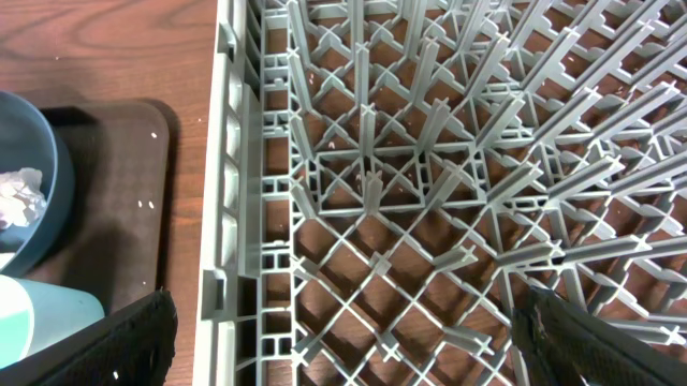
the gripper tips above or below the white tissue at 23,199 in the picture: Below.
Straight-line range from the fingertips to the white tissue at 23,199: 14 in.
